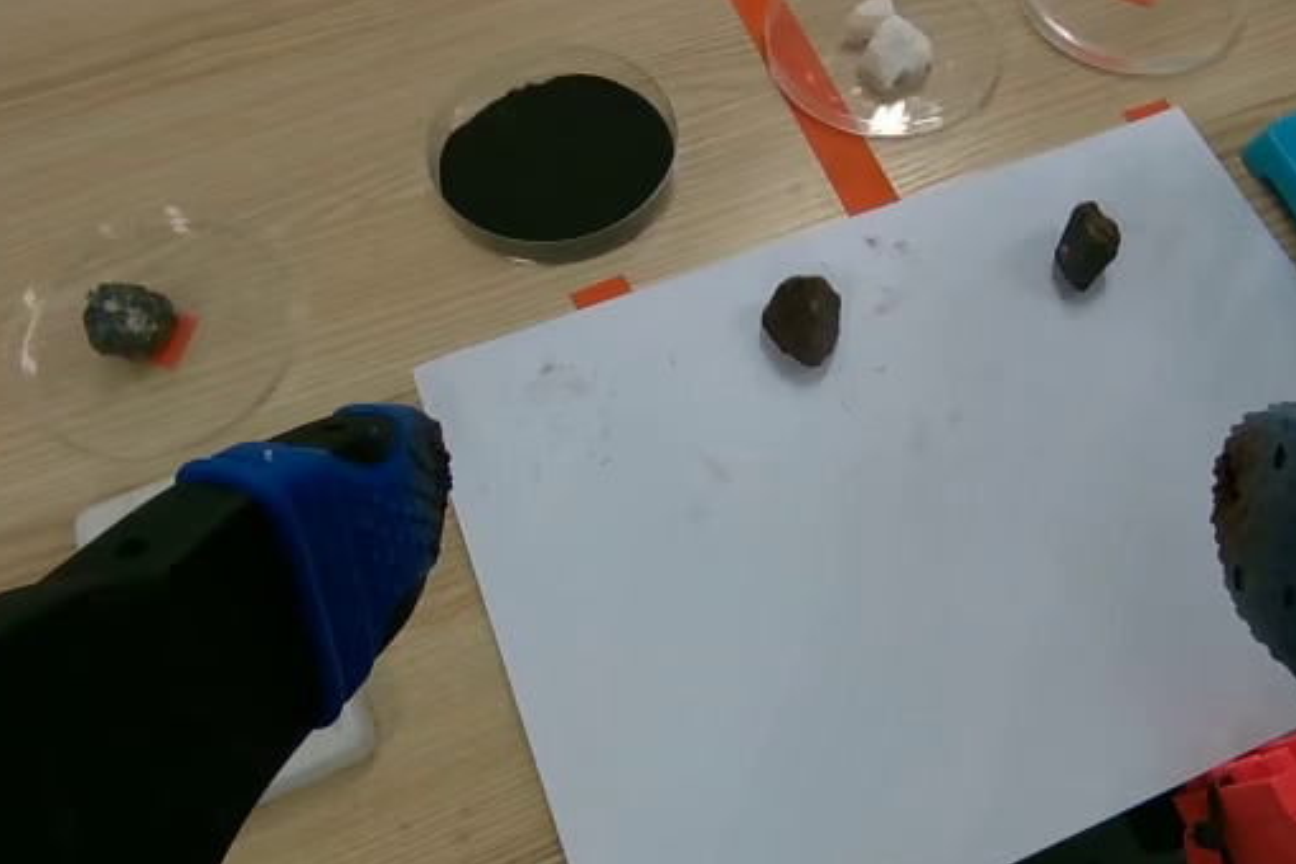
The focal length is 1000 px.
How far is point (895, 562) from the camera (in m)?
0.305
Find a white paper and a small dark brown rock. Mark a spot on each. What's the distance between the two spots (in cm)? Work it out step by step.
White paper: pixel (867, 626), depth ≈ 29.7 cm
Small dark brown rock: pixel (804, 308), depth ≈ 31.9 cm
Offset in the image plane ≈ 9.9 cm
Depth offset = 31.9 - 29.7 = 2.2 cm
Straight-line distance = sqrt(offset in the image plane^2 + depth offset^2) = sqrt(9.9^2 + 2.2^2) = 10.1 cm
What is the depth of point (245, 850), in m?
0.269
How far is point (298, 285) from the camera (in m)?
0.341
